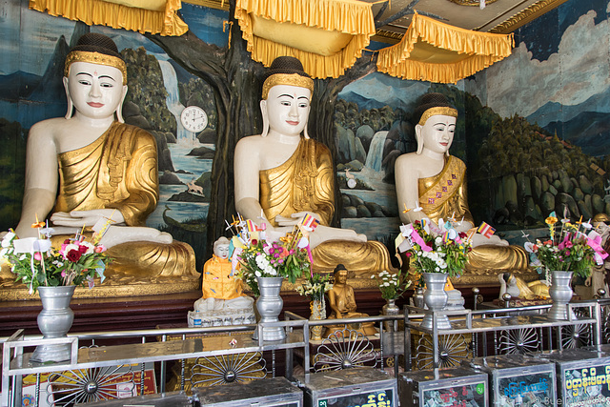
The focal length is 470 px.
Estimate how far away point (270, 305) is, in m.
2.480
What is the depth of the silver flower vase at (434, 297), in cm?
273.2
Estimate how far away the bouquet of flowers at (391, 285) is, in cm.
432.4
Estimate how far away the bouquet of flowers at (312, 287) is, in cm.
398.6
